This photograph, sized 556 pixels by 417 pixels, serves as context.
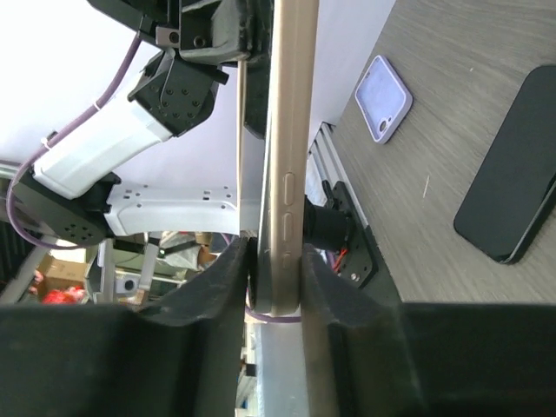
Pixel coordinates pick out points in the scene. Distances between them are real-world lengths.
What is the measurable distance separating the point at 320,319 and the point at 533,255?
9.55 inches

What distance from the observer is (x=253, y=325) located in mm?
905

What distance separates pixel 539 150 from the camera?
0.245 metres

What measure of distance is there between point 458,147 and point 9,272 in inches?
177.78

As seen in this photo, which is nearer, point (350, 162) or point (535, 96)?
point (535, 96)

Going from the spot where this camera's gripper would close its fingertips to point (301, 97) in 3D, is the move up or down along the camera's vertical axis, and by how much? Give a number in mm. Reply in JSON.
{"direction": "up", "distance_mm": 53}

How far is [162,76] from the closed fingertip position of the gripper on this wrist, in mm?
211

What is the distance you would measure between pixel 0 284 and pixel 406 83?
4444 millimetres

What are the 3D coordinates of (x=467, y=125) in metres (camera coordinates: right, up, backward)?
(0.184, 0.081, -0.329)

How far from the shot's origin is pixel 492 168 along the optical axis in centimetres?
28.2

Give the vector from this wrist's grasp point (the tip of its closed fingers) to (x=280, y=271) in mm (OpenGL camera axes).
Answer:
(3, -5, 28)

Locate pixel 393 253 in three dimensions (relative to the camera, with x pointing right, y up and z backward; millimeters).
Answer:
(133, -53, -398)

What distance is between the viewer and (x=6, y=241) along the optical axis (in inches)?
137.94

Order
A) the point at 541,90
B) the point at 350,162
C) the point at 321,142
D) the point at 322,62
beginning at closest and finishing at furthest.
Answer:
1. the point at 541,90
2. the point at 350,162
3. the point at 322,62
4. the point at 321,142

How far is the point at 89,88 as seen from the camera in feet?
1.989

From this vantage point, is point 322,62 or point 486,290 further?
point 322,62

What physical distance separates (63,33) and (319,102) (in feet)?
1.534

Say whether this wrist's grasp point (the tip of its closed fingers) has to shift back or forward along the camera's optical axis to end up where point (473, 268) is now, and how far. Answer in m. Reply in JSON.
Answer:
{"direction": "forward", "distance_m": 0.138}

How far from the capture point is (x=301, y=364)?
0.569m

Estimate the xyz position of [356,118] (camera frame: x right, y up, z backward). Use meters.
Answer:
(0.132, 0.153, -0.580)

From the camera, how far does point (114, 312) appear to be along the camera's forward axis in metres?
0.034

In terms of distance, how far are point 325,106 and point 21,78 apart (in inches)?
22.13

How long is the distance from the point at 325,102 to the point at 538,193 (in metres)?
0.521

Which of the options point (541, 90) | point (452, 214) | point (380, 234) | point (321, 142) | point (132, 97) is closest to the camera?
point (541, 90)

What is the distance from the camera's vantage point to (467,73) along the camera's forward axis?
1.127ft

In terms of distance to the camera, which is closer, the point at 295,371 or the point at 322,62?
the point at 295,371

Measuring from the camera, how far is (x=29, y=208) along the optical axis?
39.7 cm
